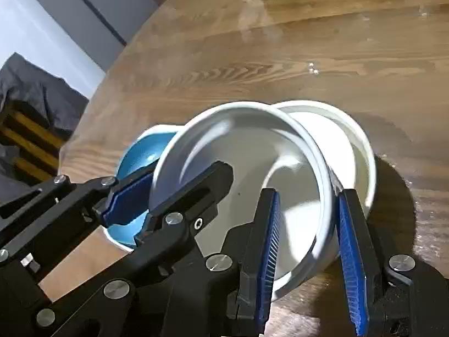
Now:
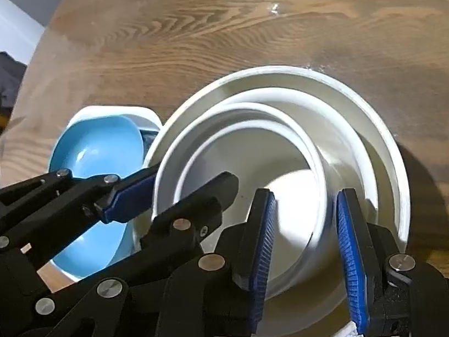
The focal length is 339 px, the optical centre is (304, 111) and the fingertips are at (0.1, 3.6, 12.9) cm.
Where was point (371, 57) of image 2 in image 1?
[372, 103]
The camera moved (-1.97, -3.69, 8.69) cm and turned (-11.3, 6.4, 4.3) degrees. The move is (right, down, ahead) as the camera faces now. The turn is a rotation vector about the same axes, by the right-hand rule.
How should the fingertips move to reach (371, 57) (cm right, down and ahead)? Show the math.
Match in image 1: (372, 103)
Lens distortion: small
Corrected for the turn = (372, 103) rotated by (11.3, -6.4, -4.3) degrees = (331, 32)
Disparity in x = 331 − 371 = -40 px
Pixels from centre = 331 − 304 = 27 px
Depth = (focal length × move right − pixels from centre × move ahead) ÷ disparity = (339 × (-1.97) − 27 × 8.69) ÷ (-40) = (-667.83 − 234.63) ÷ (-40) = -902.46 ÷ (-40) = 22.6 cm
Right of the camera ≈ 4.6 cm
Down from the camera ≈ -3.7 cm
From the fingertips = (right, down, depth) − fingertips = (4.6, -3.7, 22.6) − (0.1, 3.6, 12.9) = (4.5, -7.3, 9.7) cm
Would the fingertips close on that exact spot? no
